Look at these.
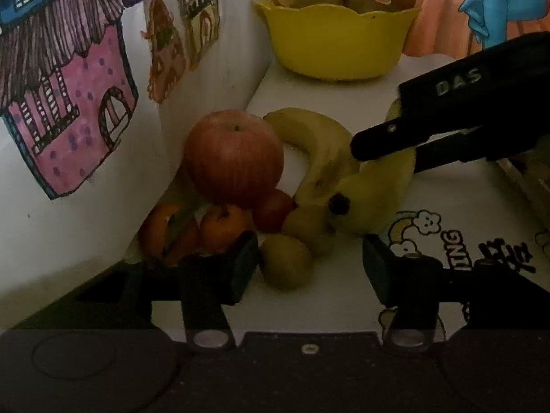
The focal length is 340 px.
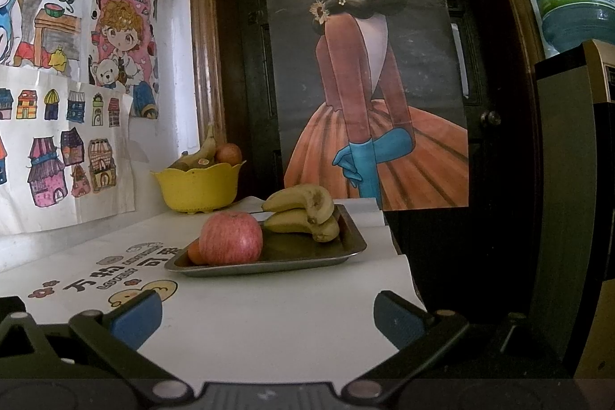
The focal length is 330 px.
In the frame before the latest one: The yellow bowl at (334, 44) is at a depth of 14.0 inches.
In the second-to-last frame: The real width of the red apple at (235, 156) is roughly 2.5 inches.
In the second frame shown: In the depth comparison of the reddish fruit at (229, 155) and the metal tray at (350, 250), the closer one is the metal tray.
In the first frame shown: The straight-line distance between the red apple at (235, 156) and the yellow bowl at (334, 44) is 8.7 inches.
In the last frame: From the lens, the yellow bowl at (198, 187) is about 27.0 inches away.
